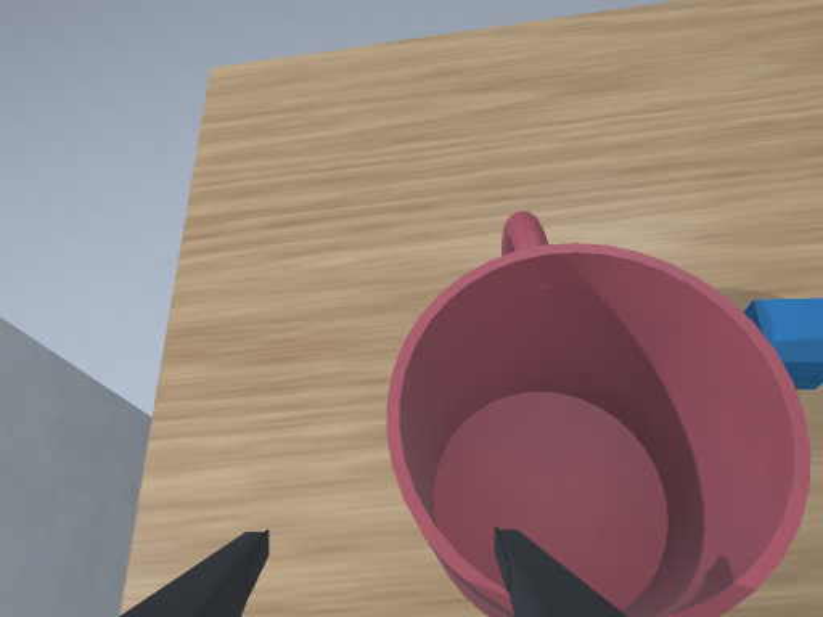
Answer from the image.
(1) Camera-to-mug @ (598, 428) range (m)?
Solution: 0.223 m
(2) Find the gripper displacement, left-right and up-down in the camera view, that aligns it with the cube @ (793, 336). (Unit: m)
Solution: 0.144 m right; 0.028 m up
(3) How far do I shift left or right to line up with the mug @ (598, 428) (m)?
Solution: 0.079 m right
